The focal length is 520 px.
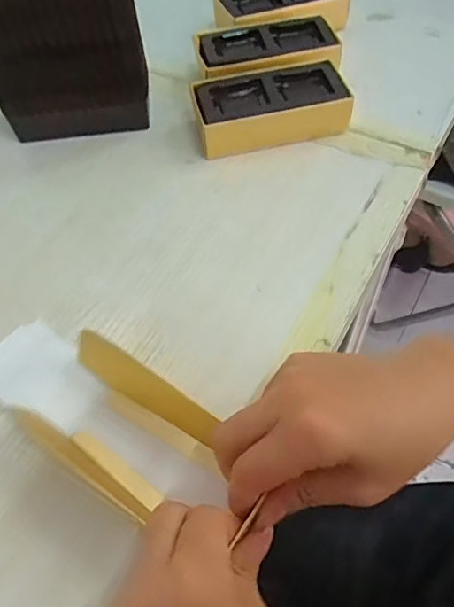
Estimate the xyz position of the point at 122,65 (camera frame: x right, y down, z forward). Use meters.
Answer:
(-0.077, -0.175, 0.382)

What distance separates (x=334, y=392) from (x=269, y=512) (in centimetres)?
6.1

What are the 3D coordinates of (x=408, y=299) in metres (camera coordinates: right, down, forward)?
(0.414, -0.010, 1.183)

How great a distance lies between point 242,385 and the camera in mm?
299

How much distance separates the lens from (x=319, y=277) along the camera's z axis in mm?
334

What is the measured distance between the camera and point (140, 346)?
313mm

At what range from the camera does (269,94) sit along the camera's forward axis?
0.401 m

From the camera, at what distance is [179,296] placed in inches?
13.10

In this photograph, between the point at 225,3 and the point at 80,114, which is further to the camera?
the point at 225,3

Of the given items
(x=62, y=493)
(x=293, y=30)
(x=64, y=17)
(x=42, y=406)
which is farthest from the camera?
(x=293, y=30)

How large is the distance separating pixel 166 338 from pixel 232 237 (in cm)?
8.7

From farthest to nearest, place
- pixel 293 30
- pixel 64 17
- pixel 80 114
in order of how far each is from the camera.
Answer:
1. pixel 293 30
2. pixel 80 114
3. pixel 64 17

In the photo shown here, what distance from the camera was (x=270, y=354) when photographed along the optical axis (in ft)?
1.011

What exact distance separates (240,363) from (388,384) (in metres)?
0.098

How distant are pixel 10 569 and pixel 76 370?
0.345ft

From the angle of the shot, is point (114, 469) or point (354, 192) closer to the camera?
point (114, 469)

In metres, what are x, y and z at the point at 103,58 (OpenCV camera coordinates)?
(-0.089, -0.177, 0.377)

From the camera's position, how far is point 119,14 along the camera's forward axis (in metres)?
0.356

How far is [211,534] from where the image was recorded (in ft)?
0.643

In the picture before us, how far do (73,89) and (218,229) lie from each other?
0.158 metres

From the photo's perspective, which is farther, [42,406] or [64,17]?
[64,17]

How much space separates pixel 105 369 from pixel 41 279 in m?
0.094

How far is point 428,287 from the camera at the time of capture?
1168 mm
